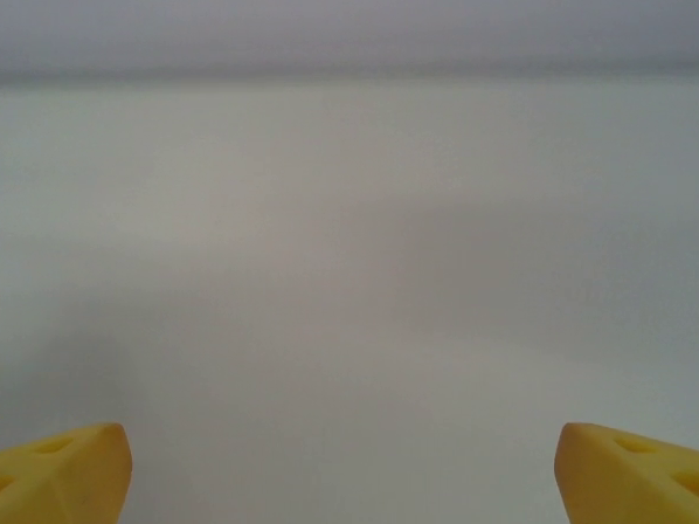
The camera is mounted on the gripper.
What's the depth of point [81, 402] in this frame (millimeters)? Roughly 335 millimeters
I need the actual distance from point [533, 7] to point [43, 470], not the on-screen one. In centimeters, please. Roughly 48.5 centimeters
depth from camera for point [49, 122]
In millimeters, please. Roughly 506 millimeters
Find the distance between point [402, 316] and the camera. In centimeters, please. Roughly 33.2 centimeters
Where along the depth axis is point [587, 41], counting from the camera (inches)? Roughly 17.0 inches
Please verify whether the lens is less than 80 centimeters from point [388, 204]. Yes
